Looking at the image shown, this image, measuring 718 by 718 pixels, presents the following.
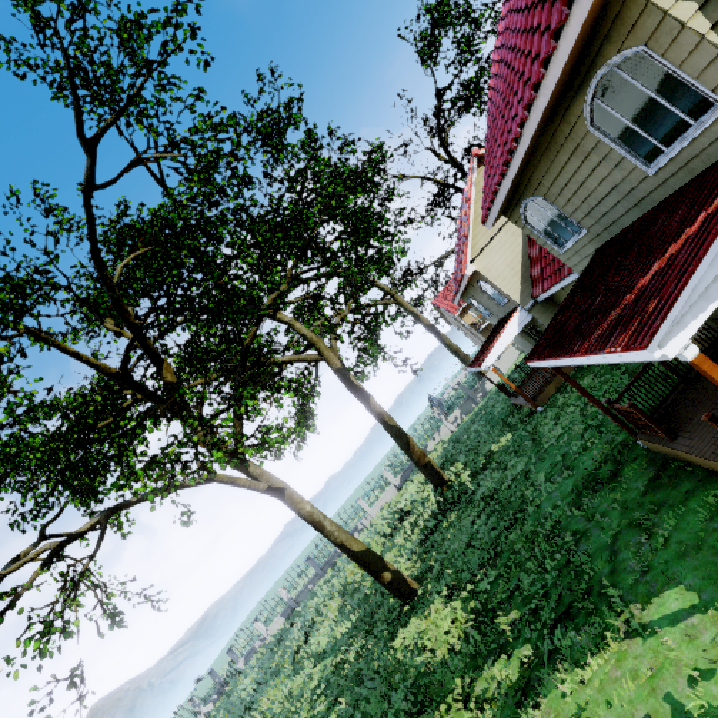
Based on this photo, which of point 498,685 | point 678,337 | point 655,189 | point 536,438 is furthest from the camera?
point 536,438

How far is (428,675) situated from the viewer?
1151cm

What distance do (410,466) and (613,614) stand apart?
103 ft

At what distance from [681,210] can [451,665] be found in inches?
398

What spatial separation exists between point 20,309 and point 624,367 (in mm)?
20644

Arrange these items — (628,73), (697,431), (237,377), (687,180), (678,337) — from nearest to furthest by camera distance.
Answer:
(678,337) < (628,73) < (687,180) < (697,431) < (237,377)

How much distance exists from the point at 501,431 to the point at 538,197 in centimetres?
1486

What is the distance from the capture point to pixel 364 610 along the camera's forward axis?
20766 mm

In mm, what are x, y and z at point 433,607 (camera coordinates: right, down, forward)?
(2251, 7298, 14014)

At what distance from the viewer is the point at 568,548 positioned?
392 inches

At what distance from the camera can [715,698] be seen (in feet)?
16.9

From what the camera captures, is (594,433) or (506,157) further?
(594,433)

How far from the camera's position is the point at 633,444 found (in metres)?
10.6

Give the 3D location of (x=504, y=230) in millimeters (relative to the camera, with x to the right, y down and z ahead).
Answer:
(6526, -5779, 19644)

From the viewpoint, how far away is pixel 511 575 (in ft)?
36.8

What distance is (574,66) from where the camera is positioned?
20.9ft

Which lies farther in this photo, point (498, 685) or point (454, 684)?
point (454, 684)

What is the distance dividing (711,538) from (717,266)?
4.40 meters

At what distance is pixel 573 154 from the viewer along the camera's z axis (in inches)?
321

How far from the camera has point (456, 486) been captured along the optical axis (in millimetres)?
22356

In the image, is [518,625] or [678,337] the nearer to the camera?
[678,337]

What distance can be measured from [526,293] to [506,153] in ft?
37.2

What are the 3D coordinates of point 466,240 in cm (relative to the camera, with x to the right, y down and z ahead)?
(480, -532, 1972)
